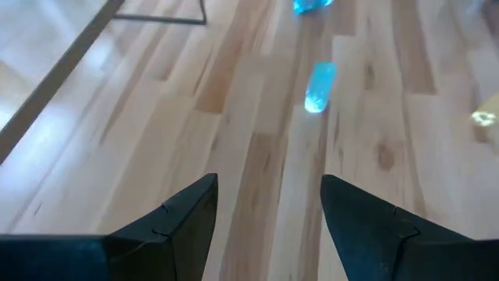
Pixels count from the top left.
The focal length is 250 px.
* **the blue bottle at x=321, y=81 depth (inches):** 10.6
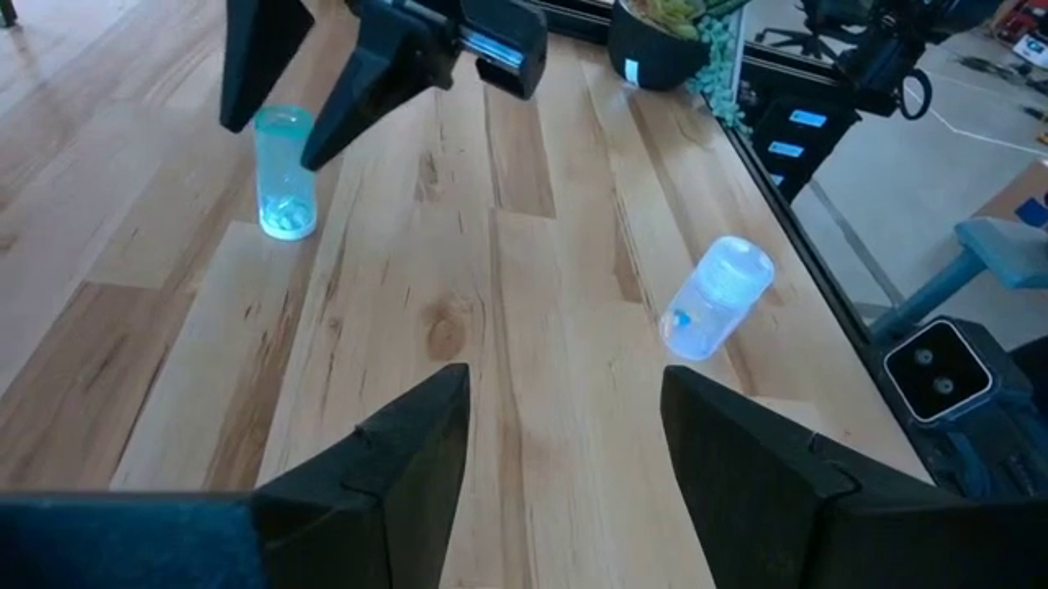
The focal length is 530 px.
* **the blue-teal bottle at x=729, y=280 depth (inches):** 9.5
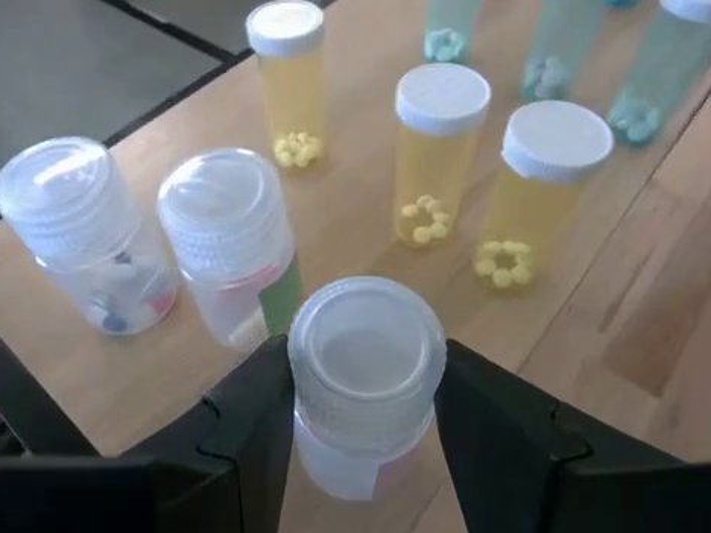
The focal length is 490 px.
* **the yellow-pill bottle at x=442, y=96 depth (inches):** 5.5
